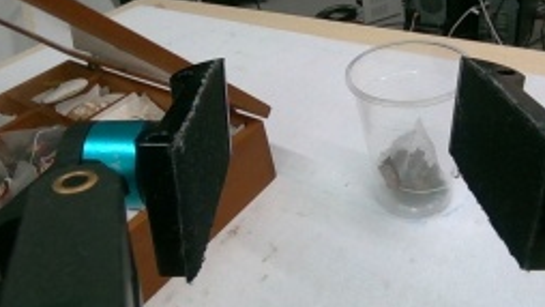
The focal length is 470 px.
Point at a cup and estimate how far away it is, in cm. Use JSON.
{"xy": [404, 71], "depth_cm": 28.5}
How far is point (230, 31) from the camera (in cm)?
58.8
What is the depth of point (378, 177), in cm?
28.9
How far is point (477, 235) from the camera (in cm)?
27.3
